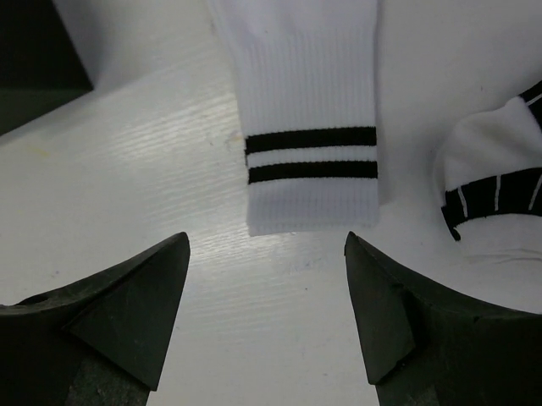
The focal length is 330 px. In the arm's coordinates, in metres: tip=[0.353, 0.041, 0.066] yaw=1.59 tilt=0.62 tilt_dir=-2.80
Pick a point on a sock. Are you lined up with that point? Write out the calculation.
Sock: pixel (301, 54)
Spot straight below the gripper: (288, 209)
Offset right in the image ≈ 0.006 m
Offset up in the image ≈ 0.084 m
Image right, in the arm's axes = (cos(yaw), sin(yaw)) = (cos(1.59), sin(1.59)) = (-0.019, 1.000)
Image up, in the arm's axes = (-sin(yaw), cos(yaw)) = (-1.000, -0.019)
Move = offset right × image right + offset up × image up = 0.006 × (-0.019, 1.000) + 0.084 × (-1.000, -0.019) = (-0.084, 0.004) m
Target = tip + move = (0.353, 0.041) + (-0.084, 0.004) = (0.269, 0.045) m
Length of the move = √((-0.084)² + 0.004²) = 0.084 m
Lined up (within 0.02 m)? 0.084 ≥ 0.02, so no
